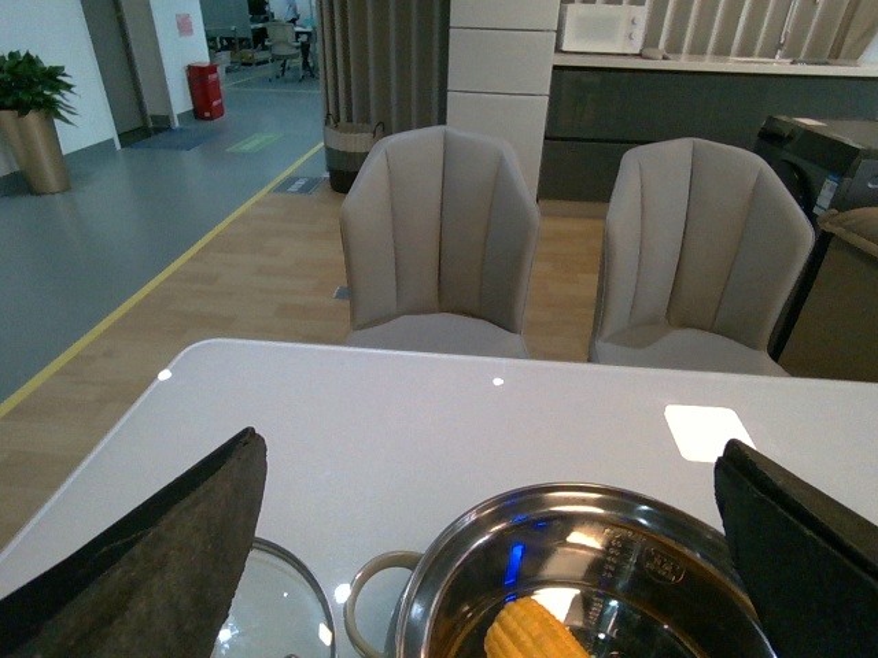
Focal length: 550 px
The pot at pixel (638,576) sideways from the fingers: how far in millimeters? A rough figure will do.
right by 134
By how much should the gripper move forward to bring its tips level with the corn at pixel (526,631) in millimeters? A rough figure will do. Number only.
120
Robot, how far forward along the gripper's pointing direction is the pot at pixel (638,576) from your fingertips in millimeters? A rough figure will do. Number only.
172
